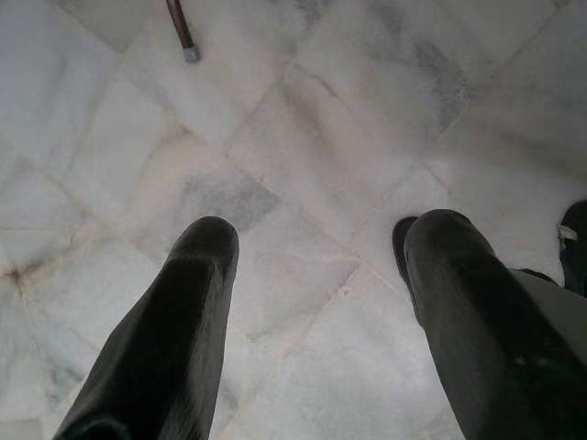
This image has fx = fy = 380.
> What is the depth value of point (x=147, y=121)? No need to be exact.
0.65 m
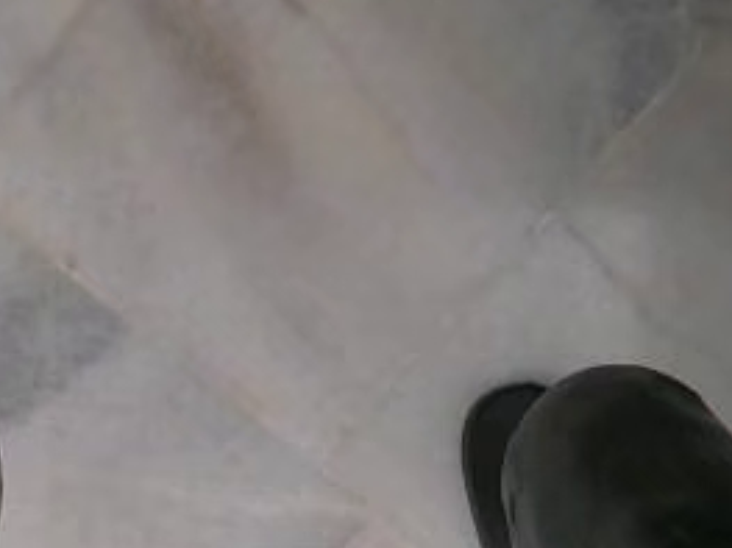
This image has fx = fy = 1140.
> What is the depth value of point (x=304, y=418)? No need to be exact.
0.60 m
